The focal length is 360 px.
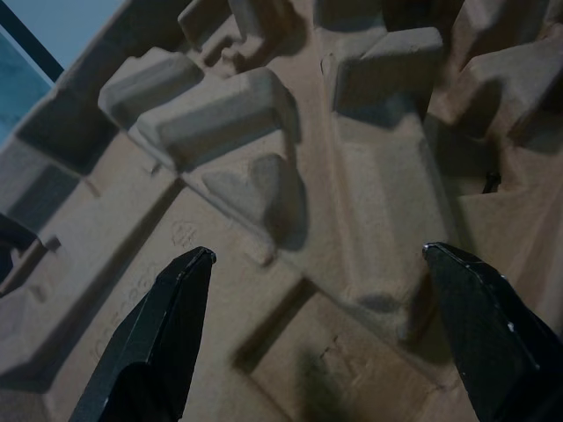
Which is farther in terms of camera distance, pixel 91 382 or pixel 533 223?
pixel 533 223

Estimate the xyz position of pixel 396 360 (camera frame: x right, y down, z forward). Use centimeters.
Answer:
(3.6, 4.9, 11.5)

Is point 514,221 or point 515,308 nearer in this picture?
point 515,308

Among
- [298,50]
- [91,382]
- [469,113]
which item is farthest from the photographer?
[298,50]

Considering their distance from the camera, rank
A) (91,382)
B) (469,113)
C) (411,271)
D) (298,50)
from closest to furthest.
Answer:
(91,382) < (411,271) < (469,113) < (298,50)

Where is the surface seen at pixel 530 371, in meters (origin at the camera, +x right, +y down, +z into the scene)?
(0.043, 0.028, 0.062)

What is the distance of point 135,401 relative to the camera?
6.5 centimetres

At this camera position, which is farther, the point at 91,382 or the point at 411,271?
the point at 411,271

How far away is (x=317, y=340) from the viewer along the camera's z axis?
0.126 meters

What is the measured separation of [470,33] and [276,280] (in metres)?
0.124

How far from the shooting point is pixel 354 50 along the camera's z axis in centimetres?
12.3

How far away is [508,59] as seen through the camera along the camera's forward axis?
0.418ft

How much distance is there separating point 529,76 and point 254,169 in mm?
100

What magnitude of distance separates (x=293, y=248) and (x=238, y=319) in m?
0.035

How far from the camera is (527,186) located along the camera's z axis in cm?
12.3

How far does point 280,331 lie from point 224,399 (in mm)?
29

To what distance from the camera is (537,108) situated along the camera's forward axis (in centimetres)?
12.2

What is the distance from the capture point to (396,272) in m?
0.104

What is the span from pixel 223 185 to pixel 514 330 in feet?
0.313

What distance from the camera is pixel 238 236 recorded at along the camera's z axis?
153mm

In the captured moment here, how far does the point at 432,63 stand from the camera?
12.3 cm

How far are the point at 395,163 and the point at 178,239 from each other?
0.335 ft

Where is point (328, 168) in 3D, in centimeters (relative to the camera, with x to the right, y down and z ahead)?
(1.7, -1.6, 14.0)
